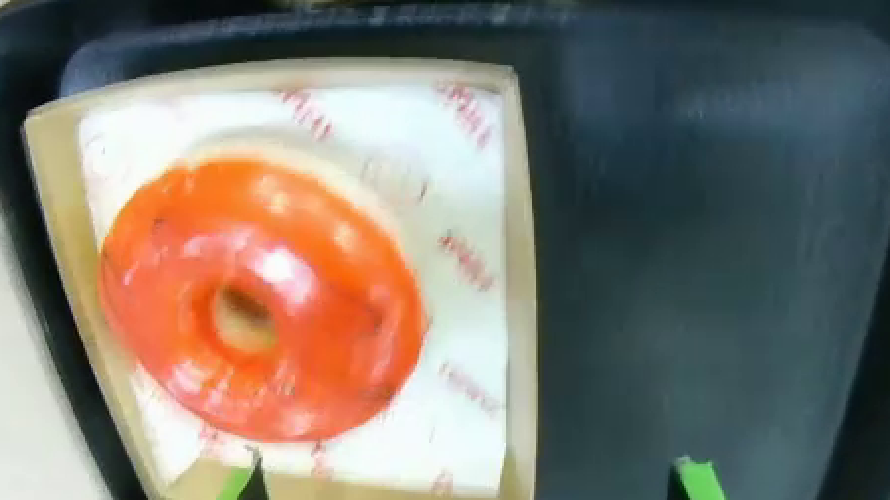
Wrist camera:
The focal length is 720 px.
breadth of the red donut: 89 millimetres
